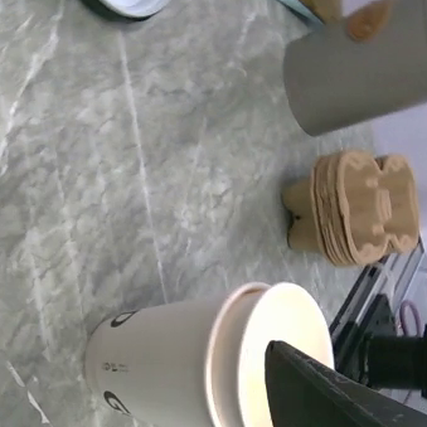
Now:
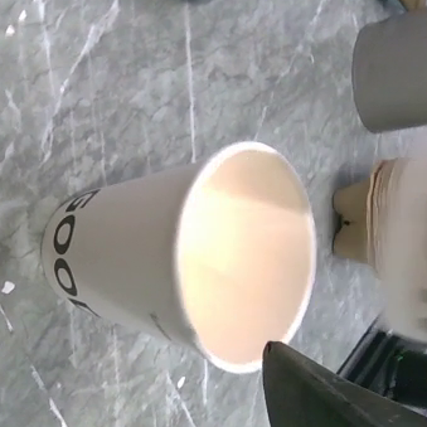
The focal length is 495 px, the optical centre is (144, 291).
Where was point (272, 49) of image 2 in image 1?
[205, 66]
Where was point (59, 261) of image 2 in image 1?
moved
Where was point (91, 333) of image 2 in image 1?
[61, 329]
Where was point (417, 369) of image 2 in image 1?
[386, 352]
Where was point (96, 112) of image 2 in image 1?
[46, 129]
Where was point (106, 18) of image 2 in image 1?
[46, 47]
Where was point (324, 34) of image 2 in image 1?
[252, 51]
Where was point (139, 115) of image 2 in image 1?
[86, 129]
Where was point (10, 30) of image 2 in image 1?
out of view
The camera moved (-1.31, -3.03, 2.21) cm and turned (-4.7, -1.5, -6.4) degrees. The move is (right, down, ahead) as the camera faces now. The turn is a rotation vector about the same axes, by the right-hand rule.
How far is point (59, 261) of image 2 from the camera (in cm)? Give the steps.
In image 1: it moved, so can't triangulate
Estimated depth ≈ 23.6 cm
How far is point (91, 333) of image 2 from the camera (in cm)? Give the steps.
In image 1: (61, 329)
Lens distortion: small
With the camera's turn undone = (61, 329) rotated by (4.7, 1.5, 6.4) degrees = (73, 280)
Parallax in y = 280 - 333 = -53 px
Pixels from centre = 280 - 291 = -11 px
Depth = (focal length · move down - pixels from centre · move ahead) / parallax = (495 · (-3.03) - (-11) · 2.21) / (-53) = (-1499.85 - (-24.31)) / (-53) = -1475.54 / (-53) = 27.8 cm
